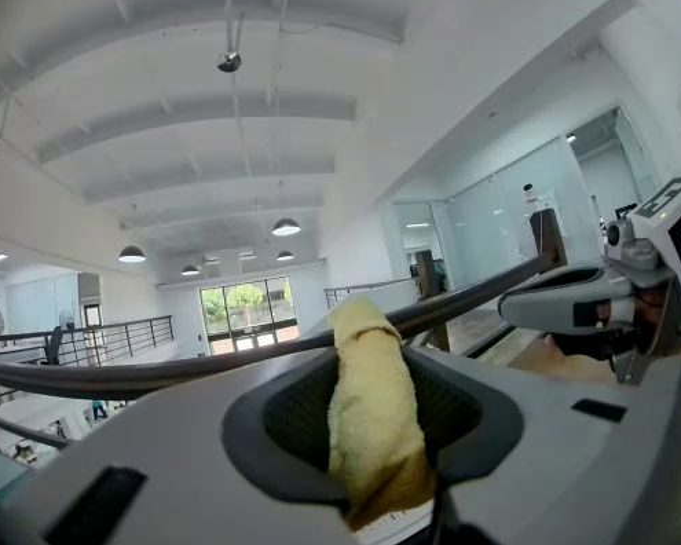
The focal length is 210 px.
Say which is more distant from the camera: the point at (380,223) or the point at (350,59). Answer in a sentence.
I think the point at (380,223).

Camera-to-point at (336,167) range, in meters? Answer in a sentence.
The camera is 4.07 m from the point at (336,167).

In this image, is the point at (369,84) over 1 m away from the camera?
yes

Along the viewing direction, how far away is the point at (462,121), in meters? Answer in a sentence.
The depth is 1.23 m.

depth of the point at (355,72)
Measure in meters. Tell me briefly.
Around 2.01 m.

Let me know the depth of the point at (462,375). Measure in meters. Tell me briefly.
Depth: 0.07 m.

